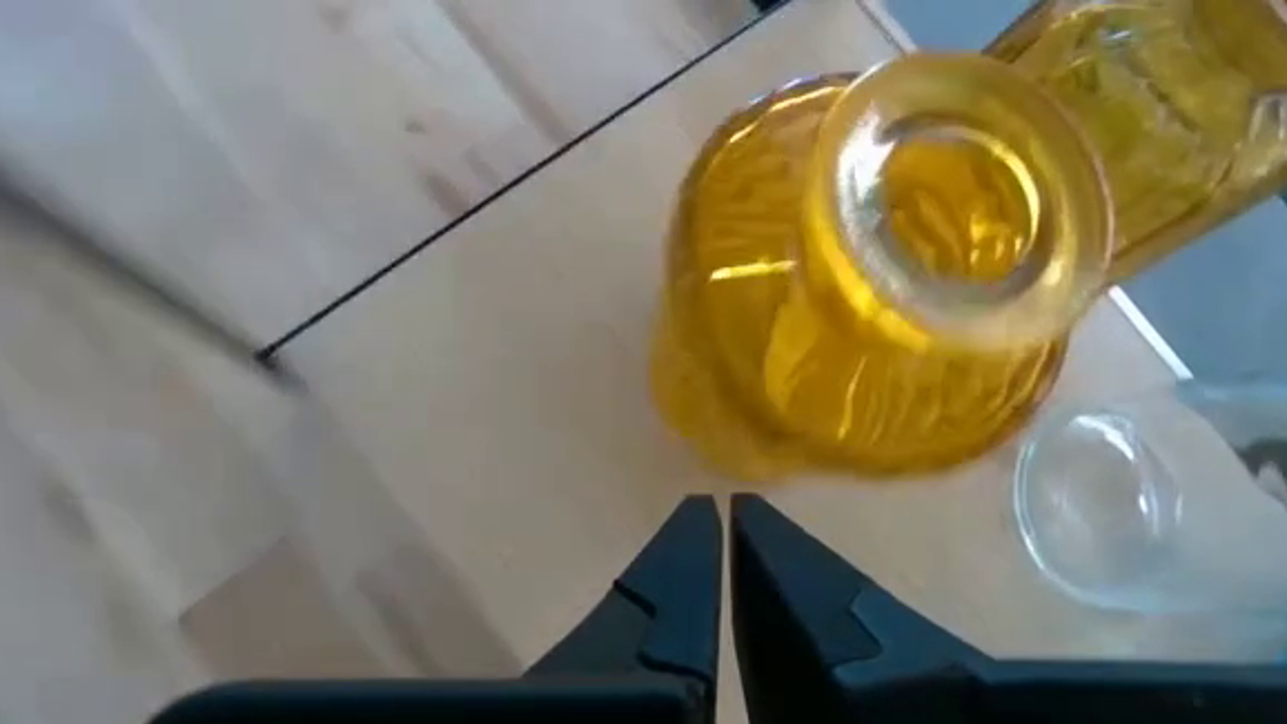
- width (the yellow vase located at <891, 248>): 6 centimeters
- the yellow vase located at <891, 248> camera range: 10 centimeters
